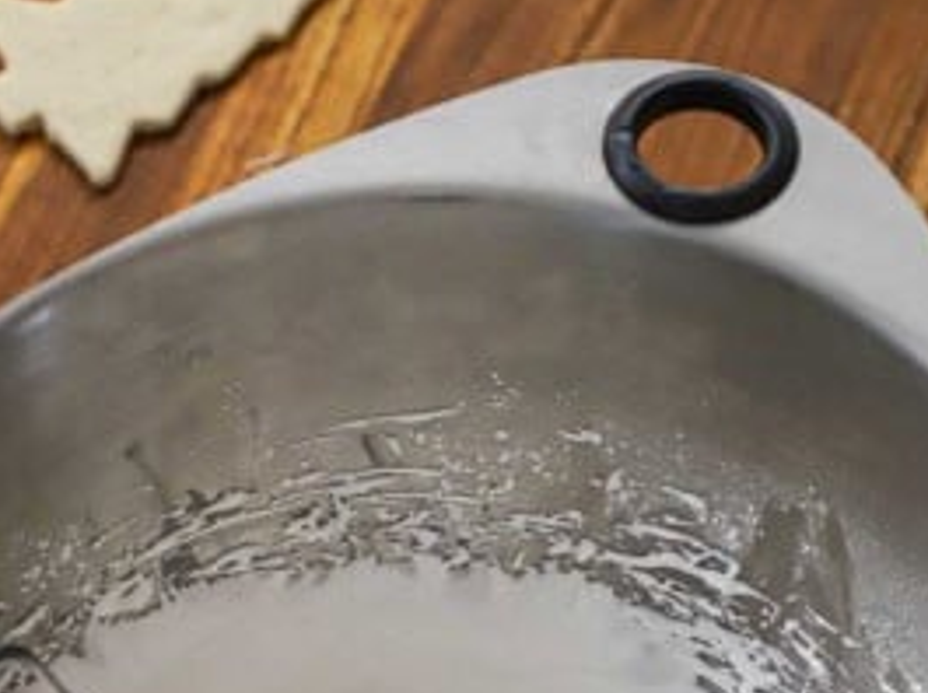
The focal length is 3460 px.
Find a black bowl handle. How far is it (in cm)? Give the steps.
Location: (719, 103)
Edges: (607, 145), (796, 145)
Span in pixels = 796 − 607 = 189 px
Physical span ≈ 3.9 cm
Distance = focal length × physical span / span in pixels = 3460 × 3.9 / 189 = 71.4 cm
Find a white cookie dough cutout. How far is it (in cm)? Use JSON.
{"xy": [134, 50], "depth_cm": 84.1}
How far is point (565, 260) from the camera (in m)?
0.738
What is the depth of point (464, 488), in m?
0.811
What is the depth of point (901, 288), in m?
0.705
